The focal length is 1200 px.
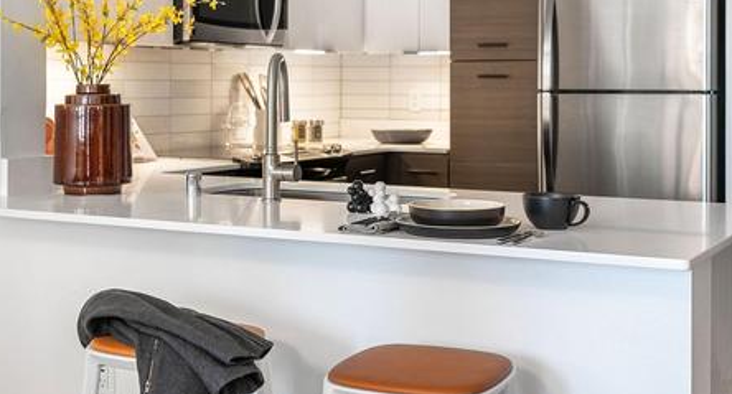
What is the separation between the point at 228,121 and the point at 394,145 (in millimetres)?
874

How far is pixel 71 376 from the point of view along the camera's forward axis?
323 cm

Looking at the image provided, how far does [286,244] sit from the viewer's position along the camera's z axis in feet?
9.58

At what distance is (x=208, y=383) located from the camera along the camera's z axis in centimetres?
237

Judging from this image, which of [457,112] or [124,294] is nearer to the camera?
[124,294]

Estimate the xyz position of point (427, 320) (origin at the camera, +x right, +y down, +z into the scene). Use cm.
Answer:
(14, 28, 274)

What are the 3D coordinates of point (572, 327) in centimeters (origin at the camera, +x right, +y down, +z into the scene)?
(44, 28, 257)

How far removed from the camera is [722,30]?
16.2ft

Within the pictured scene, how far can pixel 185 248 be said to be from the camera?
10.0 ft

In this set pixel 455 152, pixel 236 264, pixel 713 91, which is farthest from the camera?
pixel 455 152

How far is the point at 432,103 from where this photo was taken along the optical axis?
6413 millimetres

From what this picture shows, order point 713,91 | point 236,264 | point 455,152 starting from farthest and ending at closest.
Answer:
point 455,152 → point 713,91 → point 236,264

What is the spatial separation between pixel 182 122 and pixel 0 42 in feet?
7.39

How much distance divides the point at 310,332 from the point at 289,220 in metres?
0.28

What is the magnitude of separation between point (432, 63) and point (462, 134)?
2.80ft

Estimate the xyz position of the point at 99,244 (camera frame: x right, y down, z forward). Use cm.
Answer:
(-71, 13, 317)

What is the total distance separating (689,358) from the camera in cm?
243

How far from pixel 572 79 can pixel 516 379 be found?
2729 mm

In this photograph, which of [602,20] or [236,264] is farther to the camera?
[602,20]

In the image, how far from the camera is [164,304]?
2511mm

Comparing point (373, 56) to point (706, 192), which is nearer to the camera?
point (706, 192)

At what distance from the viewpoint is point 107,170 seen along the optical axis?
3.33 metres

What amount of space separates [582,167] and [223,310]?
2518 mm
